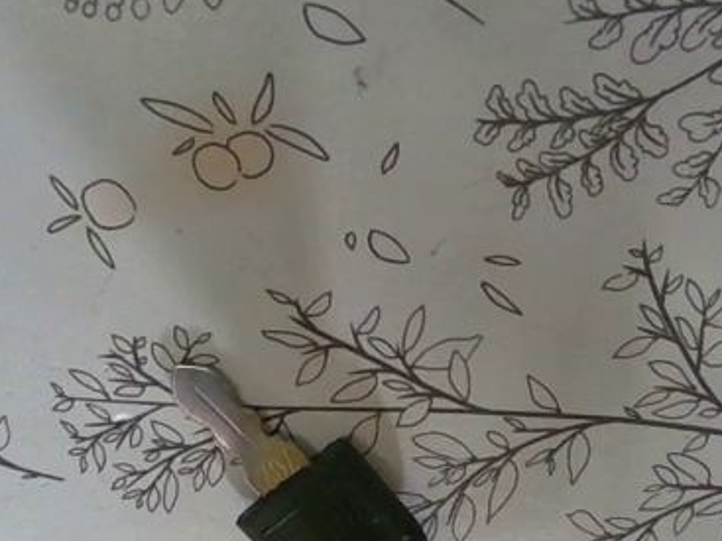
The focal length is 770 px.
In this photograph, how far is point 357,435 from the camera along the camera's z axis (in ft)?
0.302

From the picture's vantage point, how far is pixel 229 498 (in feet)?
0.311

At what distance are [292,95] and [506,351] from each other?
0.037 meters

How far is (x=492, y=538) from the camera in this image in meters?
0.096

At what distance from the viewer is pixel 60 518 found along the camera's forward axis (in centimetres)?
9.6

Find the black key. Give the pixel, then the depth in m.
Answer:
[300,490], 0.091 m

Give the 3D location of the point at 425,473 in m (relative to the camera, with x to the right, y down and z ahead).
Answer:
(0.008, 0.025, 0.093)

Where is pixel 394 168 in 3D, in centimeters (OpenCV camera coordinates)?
(0.4, -1.1, 8.3)

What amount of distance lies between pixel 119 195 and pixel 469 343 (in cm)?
4.2

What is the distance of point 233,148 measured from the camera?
83 mm

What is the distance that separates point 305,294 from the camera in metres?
0.087

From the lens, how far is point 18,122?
0.271 ft

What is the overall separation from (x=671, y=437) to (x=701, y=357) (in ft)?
0.035

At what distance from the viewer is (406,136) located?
82mm

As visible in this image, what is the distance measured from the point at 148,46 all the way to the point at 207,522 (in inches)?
2.25
